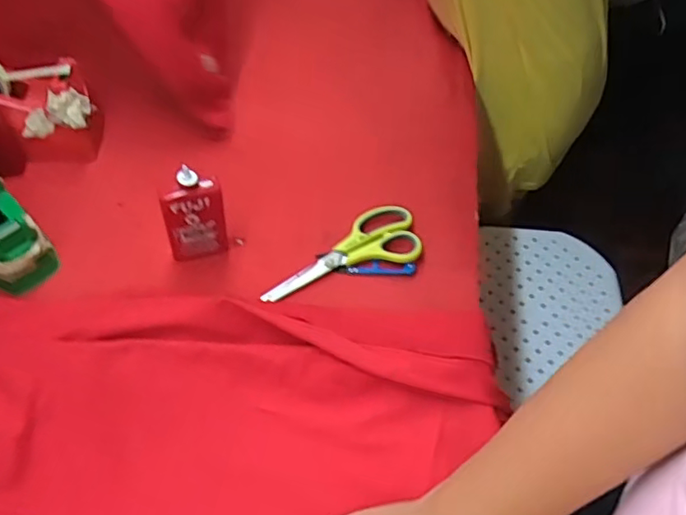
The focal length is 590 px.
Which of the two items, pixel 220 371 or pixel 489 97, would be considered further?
pixel 489 97

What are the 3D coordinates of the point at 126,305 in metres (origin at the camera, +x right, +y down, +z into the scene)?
(-0.189, 0.042, 0.515)

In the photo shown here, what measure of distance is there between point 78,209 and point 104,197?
3.1 centimetres

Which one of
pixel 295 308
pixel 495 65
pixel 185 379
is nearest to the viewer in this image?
pixel 185 379

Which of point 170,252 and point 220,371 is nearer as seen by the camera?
point 220,371

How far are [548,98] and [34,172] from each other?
697mm

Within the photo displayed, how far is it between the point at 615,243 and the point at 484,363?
5.312 ft

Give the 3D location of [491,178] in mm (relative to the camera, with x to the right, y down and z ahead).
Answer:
(238, -126, 945)

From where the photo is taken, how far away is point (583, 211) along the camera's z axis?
191.6 cm

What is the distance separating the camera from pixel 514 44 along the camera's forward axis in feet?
2.674

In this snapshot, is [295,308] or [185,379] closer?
[185,379]

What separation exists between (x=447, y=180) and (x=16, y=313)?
46.8 cm

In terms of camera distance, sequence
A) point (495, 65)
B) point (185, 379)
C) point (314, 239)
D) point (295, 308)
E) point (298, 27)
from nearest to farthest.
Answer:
1. point (185, 379)
2. point (295, 308)
3. point (314, 239)
4. point (298, 27)
5. point (495, 65)

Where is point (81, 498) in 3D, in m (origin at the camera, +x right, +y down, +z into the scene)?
(-0.198, 0.182, 0.447)

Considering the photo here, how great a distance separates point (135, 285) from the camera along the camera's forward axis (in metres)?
0.586

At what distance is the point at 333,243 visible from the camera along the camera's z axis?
25.58 inches

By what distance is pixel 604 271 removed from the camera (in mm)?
890

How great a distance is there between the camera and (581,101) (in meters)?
0.902

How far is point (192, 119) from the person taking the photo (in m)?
0.692

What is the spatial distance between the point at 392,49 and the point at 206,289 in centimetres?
40.4

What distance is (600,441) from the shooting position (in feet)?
1.220

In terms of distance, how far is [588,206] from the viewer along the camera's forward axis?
1908mm

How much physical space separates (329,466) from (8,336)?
11.10 inches
